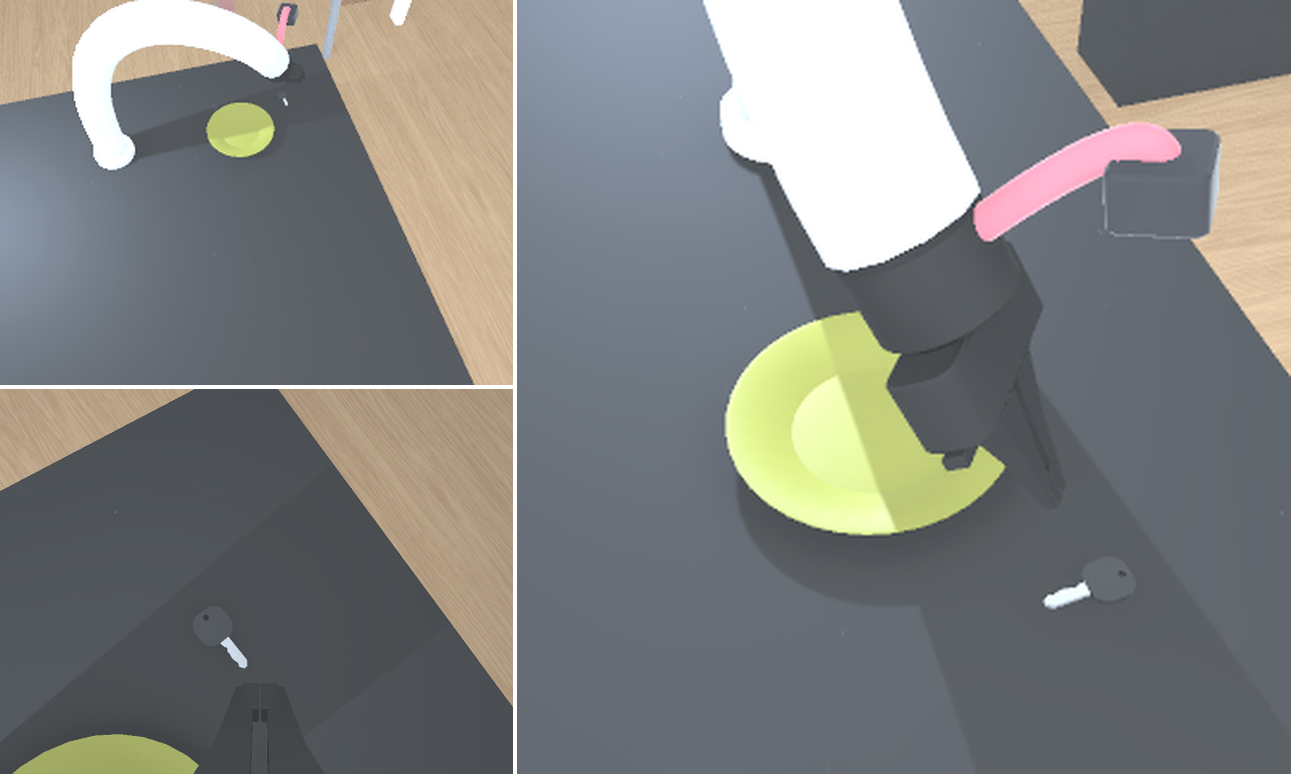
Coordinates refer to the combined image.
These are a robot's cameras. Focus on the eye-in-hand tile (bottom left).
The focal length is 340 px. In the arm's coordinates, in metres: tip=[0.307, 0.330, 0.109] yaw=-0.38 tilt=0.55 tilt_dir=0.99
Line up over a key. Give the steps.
Key: at (217, 631)
Spot straight below the gripper: (244, 670)
Gap right in the image: about -0.019 m
Gap up in the image: about 0.025 m
Image right, in the arm's axes = (cos(yaw), sin(yaw)) = (cos(-0.38), sin(-0.38)) = (0.929, -0.371)
Image up, in the arm's axes = (-sin(yaw), cos(yaw)) = (0.371, 0.929)
Move = gap right * image right + gap up * image up = -0.019 * (0.929, -0.371) + 0.025 * (0.371, 0.929) = (-0.008, 0.030) m
New position = tip + move = (0.307, 0.330) + (-0.008, 0.030) = (0.299, 0.360) m
Distance to move = sqrt((-0.008)^2 + 0.030^2) = 0.031 m
Lined up to begin with (within 0.02 m)? 0.031 >= 0.02, so no
